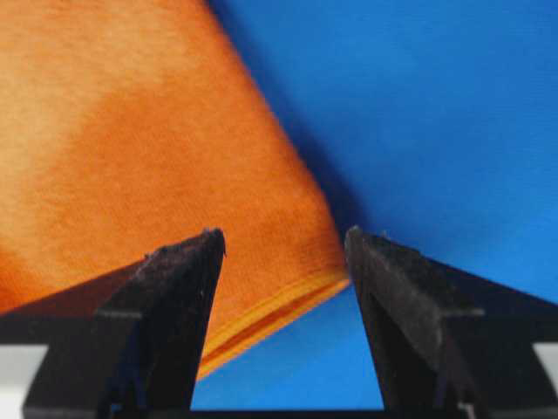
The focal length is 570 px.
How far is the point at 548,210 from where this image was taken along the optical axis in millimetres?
216

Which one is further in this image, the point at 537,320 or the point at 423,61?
the point at 423,61

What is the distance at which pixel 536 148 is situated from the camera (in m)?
0.218

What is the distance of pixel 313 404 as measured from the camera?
22.7 cm

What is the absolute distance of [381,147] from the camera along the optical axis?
22.8cm

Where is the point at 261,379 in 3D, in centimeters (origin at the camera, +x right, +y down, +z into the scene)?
(-0.6, 6.6, 23.1)

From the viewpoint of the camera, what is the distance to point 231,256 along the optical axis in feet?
0.678

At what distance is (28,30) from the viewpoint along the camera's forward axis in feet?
0.770

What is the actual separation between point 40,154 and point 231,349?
11.1cm

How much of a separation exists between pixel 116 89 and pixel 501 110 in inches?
6.05

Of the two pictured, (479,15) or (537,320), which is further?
(479,15)

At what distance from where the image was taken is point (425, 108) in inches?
8.92

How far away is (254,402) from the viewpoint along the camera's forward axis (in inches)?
9.07

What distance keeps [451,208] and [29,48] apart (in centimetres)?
18.4

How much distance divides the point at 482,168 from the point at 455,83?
0.035 metres

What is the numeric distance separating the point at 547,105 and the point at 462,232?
0.059 meters

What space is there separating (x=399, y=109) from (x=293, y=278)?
8.3 cm

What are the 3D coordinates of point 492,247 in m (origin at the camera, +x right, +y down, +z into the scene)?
(0.084, 0.012, 0.220)

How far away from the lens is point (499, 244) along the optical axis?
21.9 centimetres

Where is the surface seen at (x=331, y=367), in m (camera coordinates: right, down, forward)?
(0.022, 0.060, 0.227)
